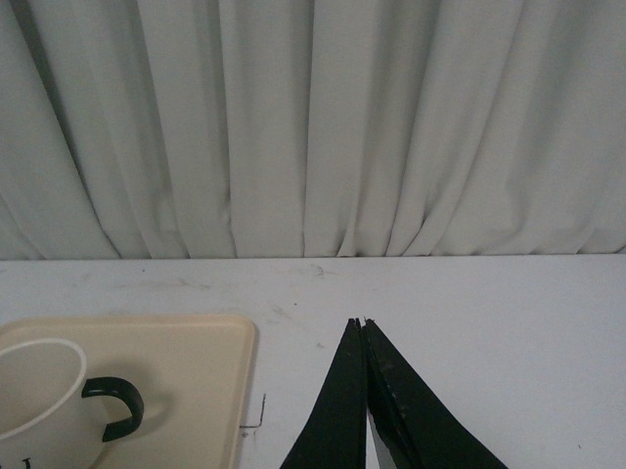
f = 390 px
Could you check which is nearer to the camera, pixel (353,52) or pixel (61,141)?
Pixel (353,52) is closest.
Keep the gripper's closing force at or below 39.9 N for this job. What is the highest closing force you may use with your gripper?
The highest closing force I may use is 39.9 N.
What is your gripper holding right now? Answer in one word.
Nothing
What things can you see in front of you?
mug, tray, table and curtain
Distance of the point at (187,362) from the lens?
Close to 42.4 cm.
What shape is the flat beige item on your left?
rectangular with rounded corners
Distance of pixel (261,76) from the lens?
I'd estimate 43.3 cm.
